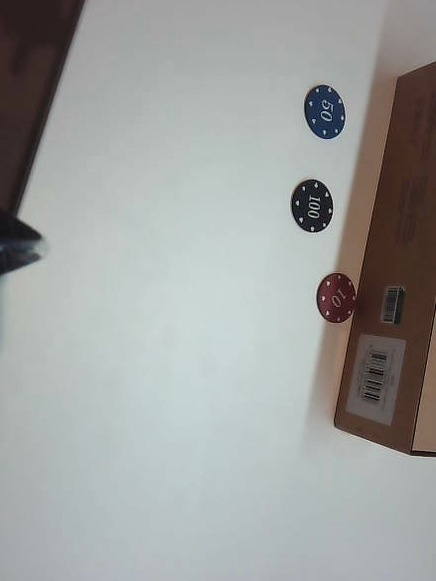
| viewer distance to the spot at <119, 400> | 26 cm |
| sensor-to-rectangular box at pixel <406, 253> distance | 33 cm |
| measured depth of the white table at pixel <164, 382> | 28 cm |
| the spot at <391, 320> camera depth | 33 cm |
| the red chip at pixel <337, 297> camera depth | 35 cm |
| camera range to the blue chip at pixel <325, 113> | 34 cm |
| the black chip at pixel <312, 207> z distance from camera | 33 cm |
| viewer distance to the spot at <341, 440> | 35 cm |
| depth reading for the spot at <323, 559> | 35 cm |
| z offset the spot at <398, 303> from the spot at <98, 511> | 7 cm |
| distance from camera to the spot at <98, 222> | 25 cm |
